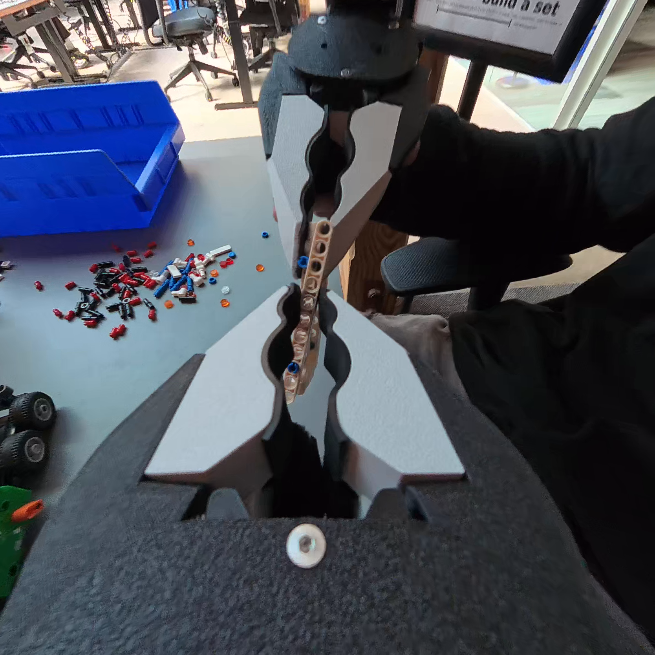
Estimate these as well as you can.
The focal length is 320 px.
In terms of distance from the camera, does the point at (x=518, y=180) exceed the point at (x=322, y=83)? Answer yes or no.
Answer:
yes
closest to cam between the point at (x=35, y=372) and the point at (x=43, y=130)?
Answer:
the point at (x=35, y=372)
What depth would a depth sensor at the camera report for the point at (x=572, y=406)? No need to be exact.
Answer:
29cm
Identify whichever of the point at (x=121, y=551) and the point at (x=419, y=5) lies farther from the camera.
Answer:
the point at (x=419, y=5)
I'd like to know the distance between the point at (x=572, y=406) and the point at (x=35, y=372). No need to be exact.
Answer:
48cm
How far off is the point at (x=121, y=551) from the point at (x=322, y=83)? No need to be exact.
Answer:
21cm
